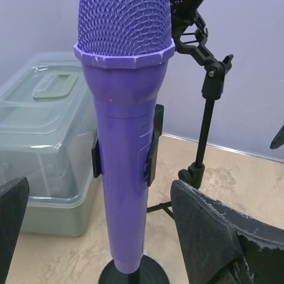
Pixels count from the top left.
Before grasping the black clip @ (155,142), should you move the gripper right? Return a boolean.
true
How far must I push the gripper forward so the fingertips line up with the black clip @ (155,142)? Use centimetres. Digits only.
3
